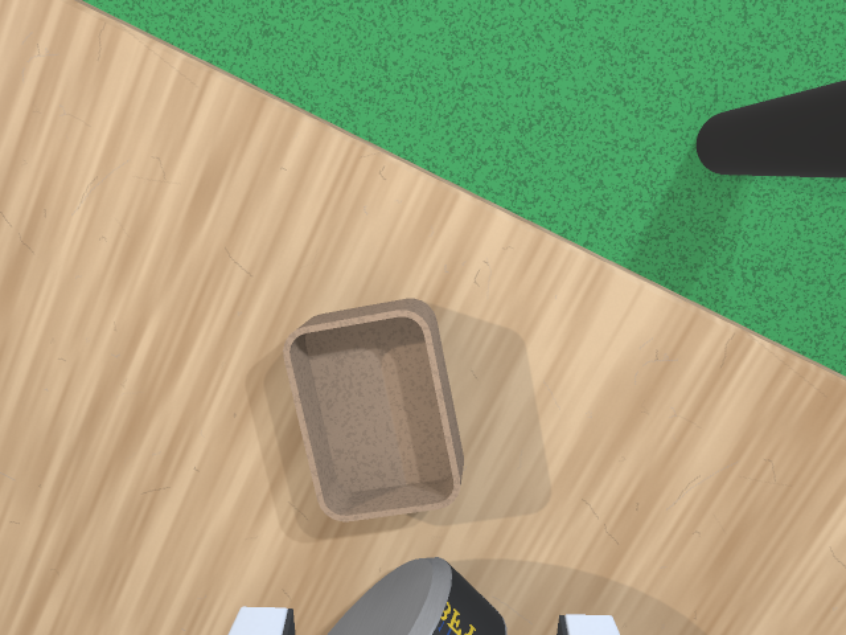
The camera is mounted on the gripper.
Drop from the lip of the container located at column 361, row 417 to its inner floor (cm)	2.0 cm
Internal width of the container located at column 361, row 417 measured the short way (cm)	4.7 cm
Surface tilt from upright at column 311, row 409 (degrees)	0 deg
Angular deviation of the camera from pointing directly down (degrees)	13 deg
